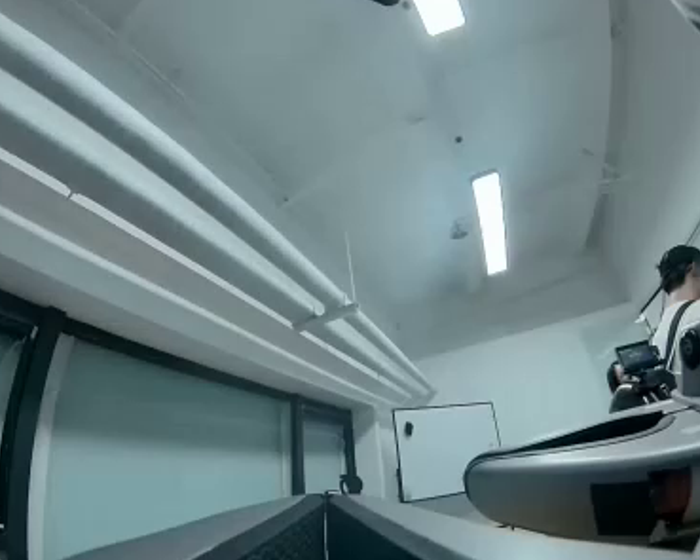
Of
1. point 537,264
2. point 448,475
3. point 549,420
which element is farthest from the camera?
point 537,264

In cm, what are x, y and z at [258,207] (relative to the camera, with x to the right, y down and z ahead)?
(-58.7, -49.0, 186.3)

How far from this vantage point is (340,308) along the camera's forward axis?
1455 millimetres

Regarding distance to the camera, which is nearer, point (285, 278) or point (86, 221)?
point (86, 221)

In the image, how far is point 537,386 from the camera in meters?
2.80

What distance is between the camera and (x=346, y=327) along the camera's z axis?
76.06 inches

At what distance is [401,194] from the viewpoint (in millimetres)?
2373

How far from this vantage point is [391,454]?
2.52 meters

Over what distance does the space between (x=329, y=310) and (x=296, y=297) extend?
0.19 metres

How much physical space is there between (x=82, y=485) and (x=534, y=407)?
382.3cm

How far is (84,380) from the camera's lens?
87.4cm

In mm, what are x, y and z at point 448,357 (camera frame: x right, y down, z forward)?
(1265, 943, 3430)

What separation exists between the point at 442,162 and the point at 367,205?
685 millimetres

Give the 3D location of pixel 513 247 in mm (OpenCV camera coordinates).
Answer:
(1748, -408, 2954)

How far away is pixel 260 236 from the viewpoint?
40.26 inches

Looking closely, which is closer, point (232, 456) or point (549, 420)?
point (232, 456)

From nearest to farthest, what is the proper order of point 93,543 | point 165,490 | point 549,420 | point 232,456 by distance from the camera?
point 93,543 → point 165,490 → point 232,456 → point 549,420

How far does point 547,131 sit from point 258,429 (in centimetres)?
304.0

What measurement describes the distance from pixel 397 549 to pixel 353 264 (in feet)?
9.53

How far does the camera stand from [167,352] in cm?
129.0

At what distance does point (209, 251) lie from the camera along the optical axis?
1.06 m

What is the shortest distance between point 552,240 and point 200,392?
11.714 feet

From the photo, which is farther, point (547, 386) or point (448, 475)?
point (547, 386)
